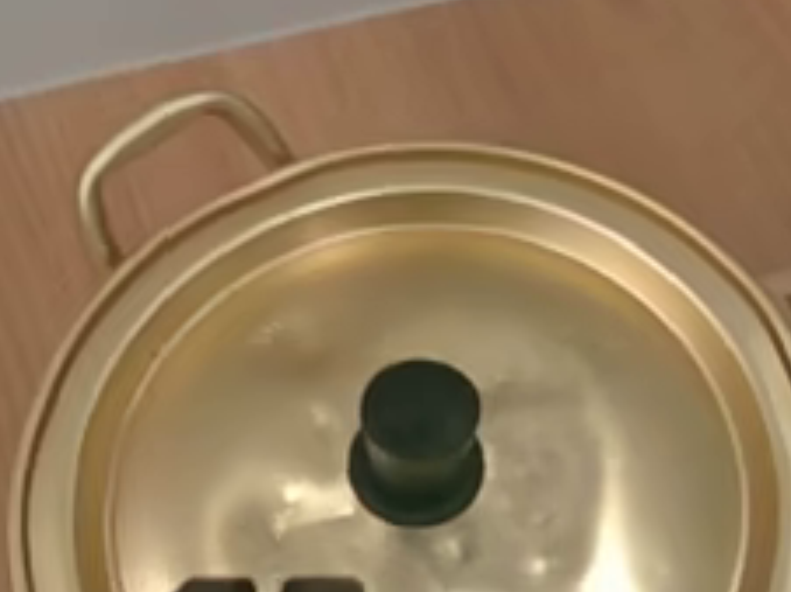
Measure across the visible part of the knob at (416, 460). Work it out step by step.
Actual size ≈ 3.4 cm
Opposite edges: (416, 362), (416, 527)
Size in pixels = 527 − 362 = 165 px
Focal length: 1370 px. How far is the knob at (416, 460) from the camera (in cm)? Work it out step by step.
Distance = focal length × actual size ÷ size in pixels = 1370 × 3.4 ÷ 165 = 28.2 cm
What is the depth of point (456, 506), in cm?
27.2
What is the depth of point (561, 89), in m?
0.437
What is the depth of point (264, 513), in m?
0.277
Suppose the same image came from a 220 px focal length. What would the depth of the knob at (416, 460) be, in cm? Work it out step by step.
Distance = focal length × actual size ÷ size in pixels = 220 × 3.4 ÷ 165 = 4.5 cm
